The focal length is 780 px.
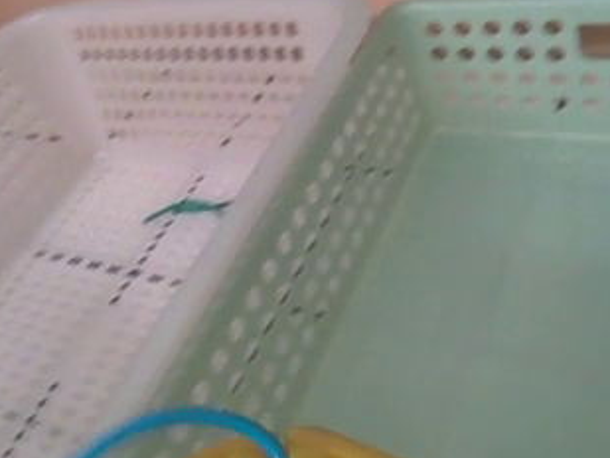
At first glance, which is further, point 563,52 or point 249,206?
point 563,52

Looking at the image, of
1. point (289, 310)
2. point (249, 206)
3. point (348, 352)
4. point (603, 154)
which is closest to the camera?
point (249, 206)

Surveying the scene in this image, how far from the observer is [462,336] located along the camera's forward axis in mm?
349

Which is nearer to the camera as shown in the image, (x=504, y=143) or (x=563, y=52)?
(x=563, y=52)

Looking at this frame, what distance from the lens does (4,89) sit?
482mm

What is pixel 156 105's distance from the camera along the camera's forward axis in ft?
1.61

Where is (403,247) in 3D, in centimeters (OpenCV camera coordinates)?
(4.9, 0.9, 39.3)

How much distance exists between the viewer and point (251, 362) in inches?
12.39

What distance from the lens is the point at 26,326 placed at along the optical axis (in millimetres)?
440

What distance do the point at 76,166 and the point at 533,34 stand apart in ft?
1.00

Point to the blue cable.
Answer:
[129, 435]

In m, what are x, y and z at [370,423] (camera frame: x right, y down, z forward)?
(0.027, 0.081, 0.334)

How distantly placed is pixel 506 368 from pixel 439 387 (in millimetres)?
29

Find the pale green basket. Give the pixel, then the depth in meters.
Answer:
(563, 299), 0.347 meters

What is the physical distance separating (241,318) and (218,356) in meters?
0.02

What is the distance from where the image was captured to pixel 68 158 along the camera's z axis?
51.6cm

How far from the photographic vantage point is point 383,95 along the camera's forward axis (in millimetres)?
393

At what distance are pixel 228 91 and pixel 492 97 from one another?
15.1 cm

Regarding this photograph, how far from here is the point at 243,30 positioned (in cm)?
42.1
